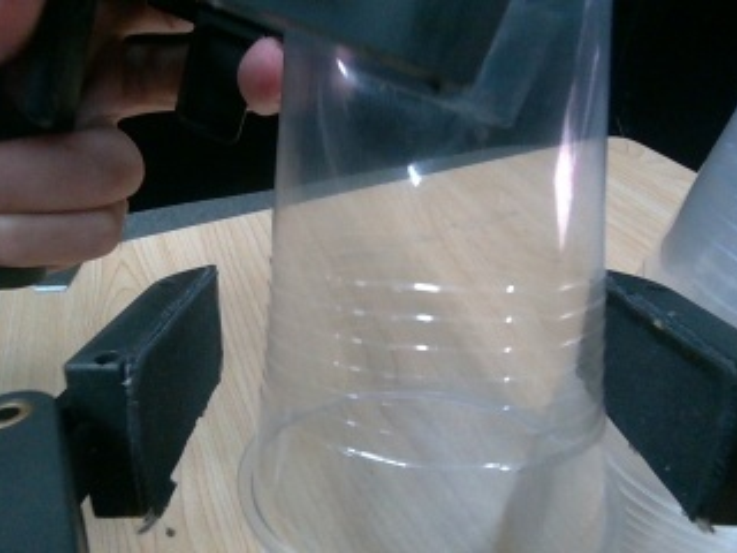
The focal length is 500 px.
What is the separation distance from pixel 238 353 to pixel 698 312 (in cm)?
23.8

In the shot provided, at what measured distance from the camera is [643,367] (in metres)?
0.08

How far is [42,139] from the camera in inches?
4.46

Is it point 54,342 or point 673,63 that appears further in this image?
point 673,63

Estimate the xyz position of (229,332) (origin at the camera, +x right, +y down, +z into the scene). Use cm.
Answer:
(-8.2, 3.3, 29.1)

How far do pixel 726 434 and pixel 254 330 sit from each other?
254 mm

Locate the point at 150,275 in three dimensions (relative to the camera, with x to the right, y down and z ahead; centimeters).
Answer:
(-14.5, -0.1, 32.9)

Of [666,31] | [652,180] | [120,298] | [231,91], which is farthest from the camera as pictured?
[666,31]

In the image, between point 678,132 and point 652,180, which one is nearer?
point 652,180

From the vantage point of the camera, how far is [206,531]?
20.5 cm

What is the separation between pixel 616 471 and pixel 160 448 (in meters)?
0.12

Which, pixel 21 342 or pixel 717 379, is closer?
pixel 717 379

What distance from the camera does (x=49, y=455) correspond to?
0.173 feet

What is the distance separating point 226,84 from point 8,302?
265 millimetres

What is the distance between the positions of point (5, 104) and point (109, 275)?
0.24 metres

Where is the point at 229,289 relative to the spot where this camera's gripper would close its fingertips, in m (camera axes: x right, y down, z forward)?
(-0.095, 0.002, 0.208)

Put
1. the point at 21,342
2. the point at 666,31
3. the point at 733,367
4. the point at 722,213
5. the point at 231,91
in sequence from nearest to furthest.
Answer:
1. the point at 733,367
2. the point at 722,213
3. the point at 231,91
4. the point at 21,342
5. the point at 666,31

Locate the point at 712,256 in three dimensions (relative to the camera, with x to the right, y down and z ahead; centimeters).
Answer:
(7.3, -0.4, 10.8)

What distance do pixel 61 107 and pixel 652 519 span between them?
17.2cm

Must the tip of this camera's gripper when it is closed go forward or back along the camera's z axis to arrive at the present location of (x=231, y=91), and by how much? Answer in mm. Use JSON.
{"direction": "forward", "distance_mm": 20}

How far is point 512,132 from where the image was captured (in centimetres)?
8.7

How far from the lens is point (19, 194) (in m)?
0.11

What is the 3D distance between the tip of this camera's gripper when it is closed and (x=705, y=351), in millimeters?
60

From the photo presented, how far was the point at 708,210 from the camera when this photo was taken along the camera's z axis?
108mm

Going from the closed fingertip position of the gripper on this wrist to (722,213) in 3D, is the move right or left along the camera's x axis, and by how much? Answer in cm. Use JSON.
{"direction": "right", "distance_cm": 6.8}

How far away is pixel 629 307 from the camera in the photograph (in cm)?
8.3

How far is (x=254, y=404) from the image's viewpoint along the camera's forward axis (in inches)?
9.96
